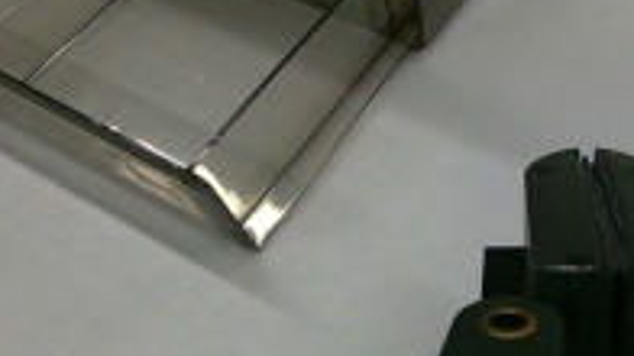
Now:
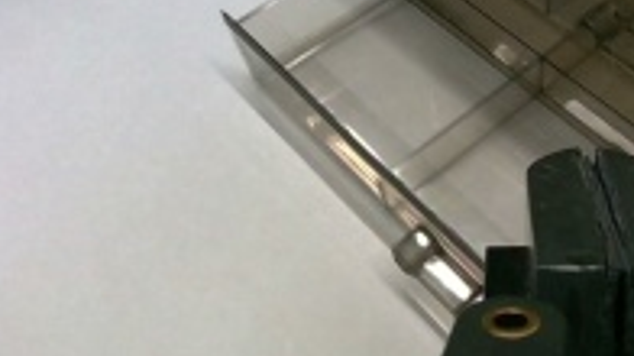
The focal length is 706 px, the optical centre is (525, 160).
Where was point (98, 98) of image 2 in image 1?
out of view
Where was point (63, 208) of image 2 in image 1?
out of view
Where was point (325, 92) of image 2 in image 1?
out of view
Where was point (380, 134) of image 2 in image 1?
out of view
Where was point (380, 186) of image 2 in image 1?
out of view
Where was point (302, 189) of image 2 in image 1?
out of view
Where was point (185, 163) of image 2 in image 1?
out of view
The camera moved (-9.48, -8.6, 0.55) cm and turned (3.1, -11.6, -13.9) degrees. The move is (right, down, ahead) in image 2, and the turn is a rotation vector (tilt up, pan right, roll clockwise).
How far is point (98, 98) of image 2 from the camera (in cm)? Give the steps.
In image 1: out of view, so can't triangulate
Estimated depth ≈ 23.9 cm
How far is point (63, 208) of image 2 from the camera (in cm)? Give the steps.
In image 1: out of view, so can't triangulate
Estimated depth ≈ 21.3 cm
